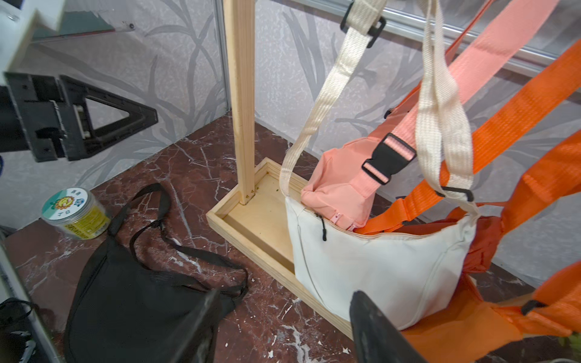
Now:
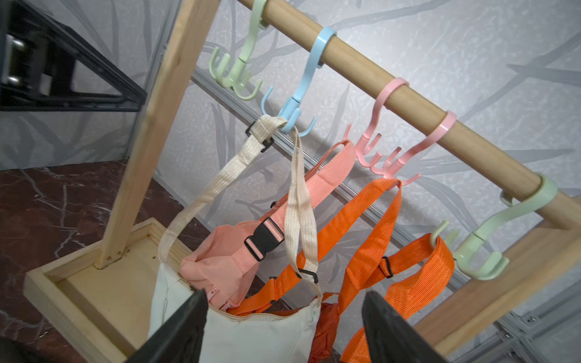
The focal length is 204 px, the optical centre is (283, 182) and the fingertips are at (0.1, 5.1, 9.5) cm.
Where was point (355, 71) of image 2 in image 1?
out of view
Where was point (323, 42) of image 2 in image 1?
out of view
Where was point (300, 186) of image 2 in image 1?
[440, 78]
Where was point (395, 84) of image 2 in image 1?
out of view
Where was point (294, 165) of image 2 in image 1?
[427, 49]
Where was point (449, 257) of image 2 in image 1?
out of view
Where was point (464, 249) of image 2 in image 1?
out of view
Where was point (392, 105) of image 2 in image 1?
out of view
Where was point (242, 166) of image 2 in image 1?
[344, 79]
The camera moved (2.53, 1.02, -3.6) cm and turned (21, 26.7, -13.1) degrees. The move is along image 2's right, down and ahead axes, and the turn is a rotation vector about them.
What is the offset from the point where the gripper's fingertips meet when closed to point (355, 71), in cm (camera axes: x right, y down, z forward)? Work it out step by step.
Same point in image 1: out of view, so can't triangulate
Estimated depth ≈ 24.2 cm
Right of the camera ≈ 8.5 cm
Down from the camera ≈ -12.3 cm
From the fingertips = (right, down, depth) - fingertips = (8.5, -12.3, 24.2) - (0.1, 5.1, 9.5) = (8.4, -17.4, 14.7) cm
Between the fingers? no
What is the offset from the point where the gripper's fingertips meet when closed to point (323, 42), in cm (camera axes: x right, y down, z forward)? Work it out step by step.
Same point in image 1: out of view, so can't triangulate
Estimated depth ≈ 23.9 cm
Right of the camera ≈ 4.7 cm
Down from the camera ≈ -15.3 cm
From the fingertips = (right, down, depth) - fingertips = (4.7, -15.3, 23.9) - (0.1, 5.1, 9.5) = (4.6, -20.4, 14.4) cm
Between the fingers? no
